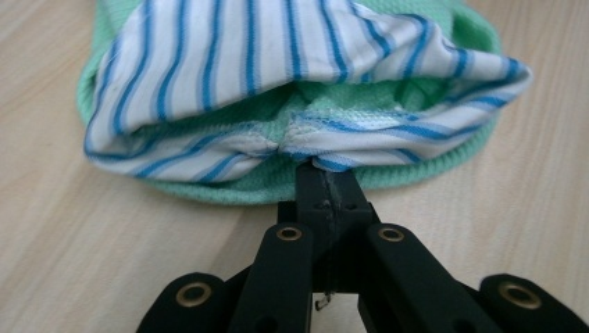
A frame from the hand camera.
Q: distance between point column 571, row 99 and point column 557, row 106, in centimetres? Somewhere around 0.9 centimetres.
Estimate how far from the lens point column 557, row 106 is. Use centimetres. Its depth is about 14.6 centimetres.
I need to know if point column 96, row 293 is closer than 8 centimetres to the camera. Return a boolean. False
